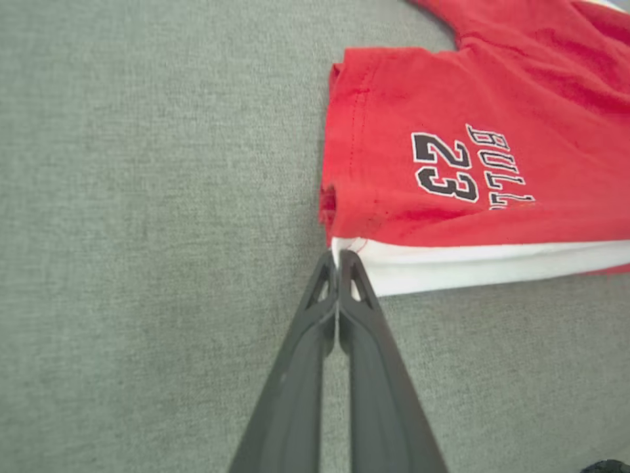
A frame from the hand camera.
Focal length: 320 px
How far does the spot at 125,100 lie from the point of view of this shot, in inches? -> 5.0
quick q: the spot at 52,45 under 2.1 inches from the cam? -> no
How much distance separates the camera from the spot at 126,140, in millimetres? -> 122
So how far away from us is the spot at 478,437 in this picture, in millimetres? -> 129
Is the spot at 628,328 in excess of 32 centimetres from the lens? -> no
